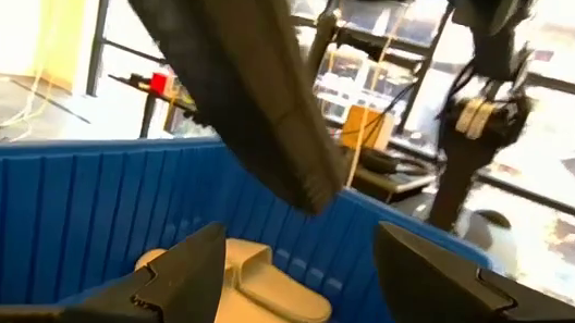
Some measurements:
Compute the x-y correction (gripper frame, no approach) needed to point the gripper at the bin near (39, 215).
23 cm left, 9 cm down

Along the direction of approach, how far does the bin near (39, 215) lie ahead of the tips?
~21 cm

